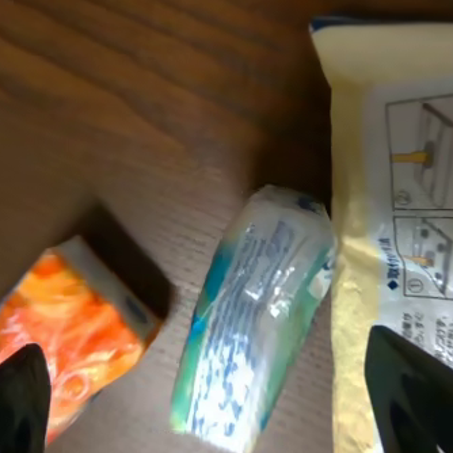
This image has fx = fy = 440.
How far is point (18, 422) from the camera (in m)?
0.081
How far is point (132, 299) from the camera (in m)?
0.173
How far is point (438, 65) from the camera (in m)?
0.114
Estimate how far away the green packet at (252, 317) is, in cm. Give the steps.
Real size ≈ 3.1 cm
Edge pixels: (200, 296), (304, 338)
Apparent size = √((304 − 200)² + (338 − 296)²) = 112 px
Depth = focal length × real size / apparent size = 440 × 3.1 / 112 = 12.2 cm
